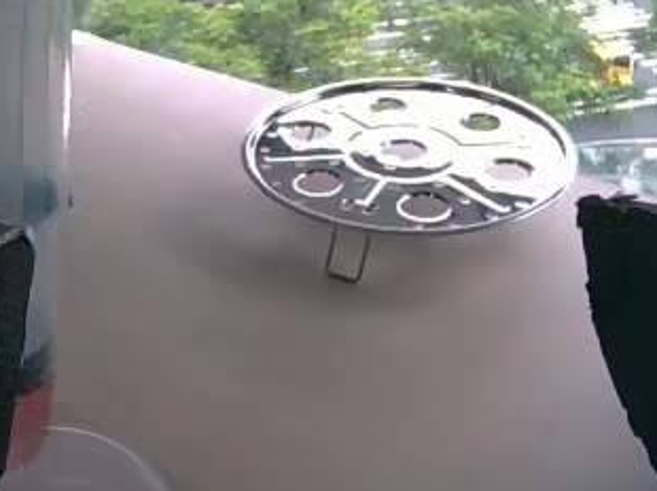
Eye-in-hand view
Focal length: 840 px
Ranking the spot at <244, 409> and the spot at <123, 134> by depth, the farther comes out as the spot at <123, 134>.
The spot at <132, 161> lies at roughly 61.2 cm from the camera.
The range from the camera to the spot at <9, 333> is 8.9 cm.
